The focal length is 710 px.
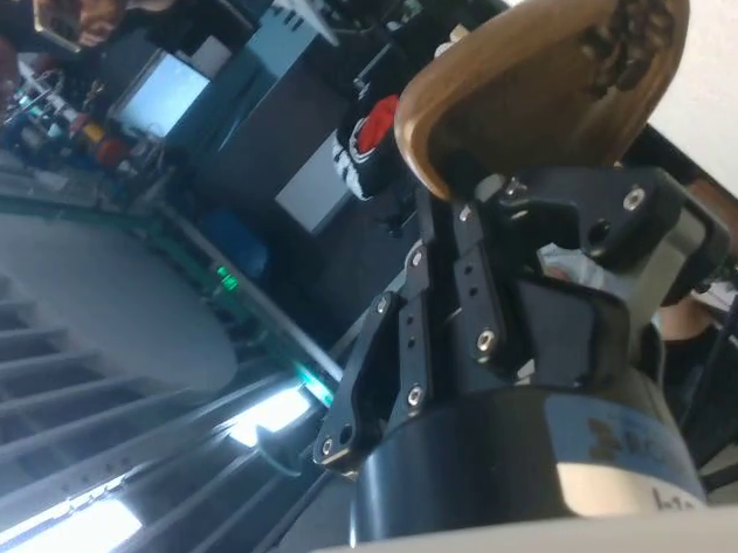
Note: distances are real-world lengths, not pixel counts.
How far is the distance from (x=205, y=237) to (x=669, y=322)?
3635mm

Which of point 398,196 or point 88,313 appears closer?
point 88,313

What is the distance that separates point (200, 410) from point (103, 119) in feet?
6.321

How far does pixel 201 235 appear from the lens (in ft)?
16.040

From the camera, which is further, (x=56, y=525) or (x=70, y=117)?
(x=70, y=117)

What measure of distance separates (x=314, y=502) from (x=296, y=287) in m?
1.967

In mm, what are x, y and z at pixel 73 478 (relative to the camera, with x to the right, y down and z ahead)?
(-987, 676, 2386)

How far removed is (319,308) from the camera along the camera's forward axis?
17.049ft

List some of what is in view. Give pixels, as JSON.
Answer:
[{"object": "coffee beans", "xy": [635, 45]}]

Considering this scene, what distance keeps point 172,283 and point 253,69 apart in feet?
5.707

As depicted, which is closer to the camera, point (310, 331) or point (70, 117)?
point (70, 117)

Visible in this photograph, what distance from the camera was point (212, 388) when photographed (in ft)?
12.792

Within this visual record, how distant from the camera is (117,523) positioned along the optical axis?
2491 mm

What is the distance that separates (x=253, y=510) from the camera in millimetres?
3313

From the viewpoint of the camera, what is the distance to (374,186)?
2.828 meters

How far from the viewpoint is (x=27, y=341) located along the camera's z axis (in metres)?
3.244

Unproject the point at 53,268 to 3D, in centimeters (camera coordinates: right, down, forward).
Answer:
(-161.2, -4.1, 367.1)

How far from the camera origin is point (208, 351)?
4202 millimetres
